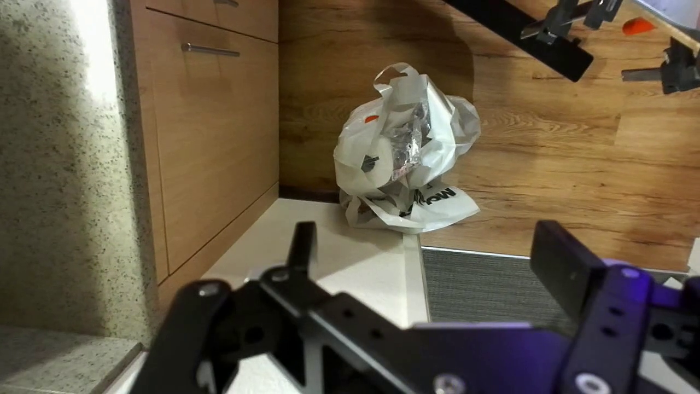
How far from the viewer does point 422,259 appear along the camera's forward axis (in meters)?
0.97

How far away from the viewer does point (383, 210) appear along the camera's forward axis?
1.03m

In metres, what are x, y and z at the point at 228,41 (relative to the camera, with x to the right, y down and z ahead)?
(-0.274, -0.346, 0.890)

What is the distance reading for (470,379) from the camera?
2.90 inches

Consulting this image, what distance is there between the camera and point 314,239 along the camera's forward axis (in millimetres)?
143

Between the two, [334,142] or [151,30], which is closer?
[151,30]

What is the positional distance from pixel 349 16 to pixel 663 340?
4.572 feet

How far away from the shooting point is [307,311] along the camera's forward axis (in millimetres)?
93

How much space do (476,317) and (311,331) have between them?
5.319ft

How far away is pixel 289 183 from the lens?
151.2 cm

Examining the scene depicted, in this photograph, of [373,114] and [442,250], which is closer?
[373,114]

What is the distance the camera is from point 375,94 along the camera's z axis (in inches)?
53.01

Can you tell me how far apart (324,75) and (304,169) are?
345 mm

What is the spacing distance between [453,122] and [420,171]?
155 mm

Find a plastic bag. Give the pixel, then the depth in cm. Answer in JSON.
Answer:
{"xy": [404, 148], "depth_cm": 104.9}

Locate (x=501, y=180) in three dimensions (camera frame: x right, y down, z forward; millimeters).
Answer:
(556, -65, 1500)

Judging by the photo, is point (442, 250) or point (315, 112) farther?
point (442, 250)

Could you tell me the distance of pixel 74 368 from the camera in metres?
0.52
